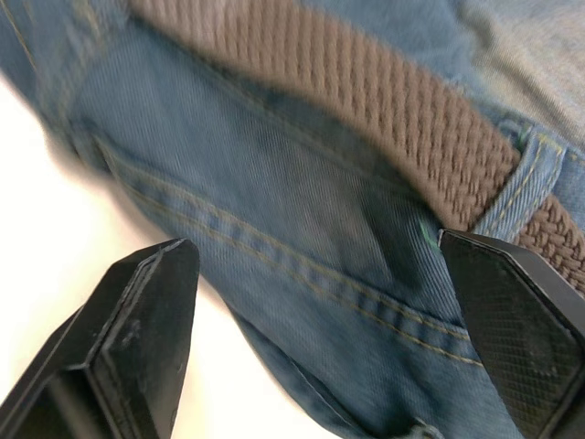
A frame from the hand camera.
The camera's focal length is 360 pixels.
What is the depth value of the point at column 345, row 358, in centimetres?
approx. 12.6 centimetres
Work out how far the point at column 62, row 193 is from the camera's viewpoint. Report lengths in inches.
approx. 5.2 inches
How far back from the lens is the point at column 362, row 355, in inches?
approx. 4.9 inches
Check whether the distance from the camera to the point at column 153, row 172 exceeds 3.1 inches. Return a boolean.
true
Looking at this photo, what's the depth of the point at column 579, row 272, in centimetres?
approx. 10.9 centimetres
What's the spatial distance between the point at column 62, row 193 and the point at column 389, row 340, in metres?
approx. 0.130 metres
